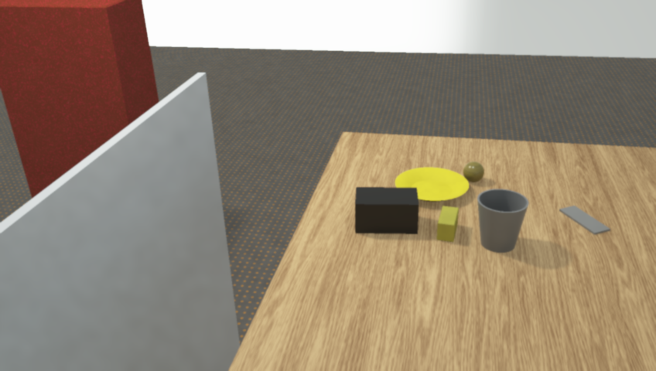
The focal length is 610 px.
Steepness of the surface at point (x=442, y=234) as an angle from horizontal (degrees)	90
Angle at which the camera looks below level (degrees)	27
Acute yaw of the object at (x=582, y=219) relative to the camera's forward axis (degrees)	20
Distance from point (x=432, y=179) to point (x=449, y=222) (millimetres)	226
